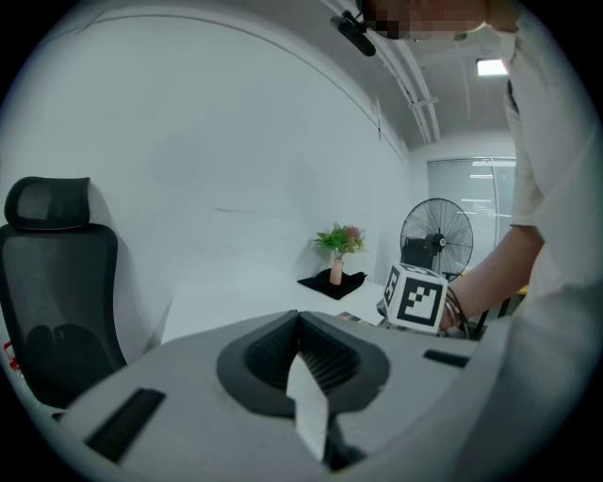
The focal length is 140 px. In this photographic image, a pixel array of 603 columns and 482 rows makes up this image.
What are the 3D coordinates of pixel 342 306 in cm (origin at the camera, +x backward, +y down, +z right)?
(-48.1, 23.9, 15.0)

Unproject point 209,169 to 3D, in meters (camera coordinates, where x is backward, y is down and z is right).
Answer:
(-0.418, -0.251, -0.322)

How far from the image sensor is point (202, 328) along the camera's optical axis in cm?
27.8

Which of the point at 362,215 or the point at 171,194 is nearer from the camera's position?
the point at 171,194

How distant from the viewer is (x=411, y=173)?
1951 mm

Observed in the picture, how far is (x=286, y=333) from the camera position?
8.7 centimetres

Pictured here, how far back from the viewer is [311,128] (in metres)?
0.65

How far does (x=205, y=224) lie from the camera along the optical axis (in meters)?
0.44

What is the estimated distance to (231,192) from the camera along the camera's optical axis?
1.561ft

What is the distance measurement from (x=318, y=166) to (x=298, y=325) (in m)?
0.78

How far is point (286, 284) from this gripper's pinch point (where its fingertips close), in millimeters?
560

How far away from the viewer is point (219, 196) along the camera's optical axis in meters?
0.45

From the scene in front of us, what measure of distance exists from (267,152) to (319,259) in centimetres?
59.6

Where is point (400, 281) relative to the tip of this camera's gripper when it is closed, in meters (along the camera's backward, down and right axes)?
(-0.033, -0.005, 0.109)

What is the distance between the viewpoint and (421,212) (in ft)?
3.60

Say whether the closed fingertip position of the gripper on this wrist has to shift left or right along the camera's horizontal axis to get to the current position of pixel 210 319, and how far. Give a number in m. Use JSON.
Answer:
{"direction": "left", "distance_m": 0.255}

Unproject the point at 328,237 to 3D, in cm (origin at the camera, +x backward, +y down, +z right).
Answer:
(-64.8, -1.6, 12.5)

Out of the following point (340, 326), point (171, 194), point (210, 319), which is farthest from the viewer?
point (171, 194)

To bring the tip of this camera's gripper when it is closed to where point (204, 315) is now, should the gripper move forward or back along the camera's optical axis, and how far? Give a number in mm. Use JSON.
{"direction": "forward", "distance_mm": 218}

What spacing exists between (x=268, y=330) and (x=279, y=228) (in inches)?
21.85

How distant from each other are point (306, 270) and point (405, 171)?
2193 mm

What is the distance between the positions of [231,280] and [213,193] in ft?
1.08

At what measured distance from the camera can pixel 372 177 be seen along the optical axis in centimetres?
108.0

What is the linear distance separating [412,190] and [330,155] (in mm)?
2127

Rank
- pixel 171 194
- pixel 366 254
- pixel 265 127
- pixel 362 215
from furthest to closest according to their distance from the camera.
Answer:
pixel 366 254 → pixel 362 215 → pixel 265 127 → pixel 171 194
